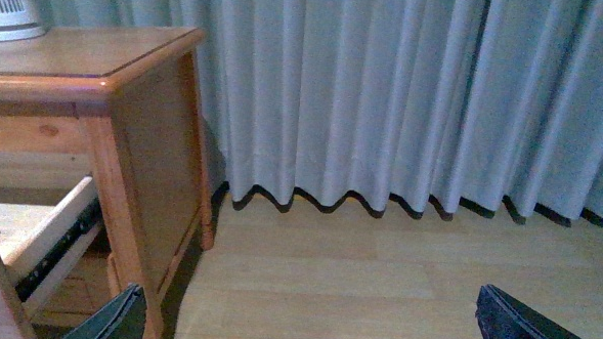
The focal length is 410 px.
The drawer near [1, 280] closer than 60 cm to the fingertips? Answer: Yes
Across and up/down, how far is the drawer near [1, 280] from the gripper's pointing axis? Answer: Left 24.1 cm, down 15.4 cm
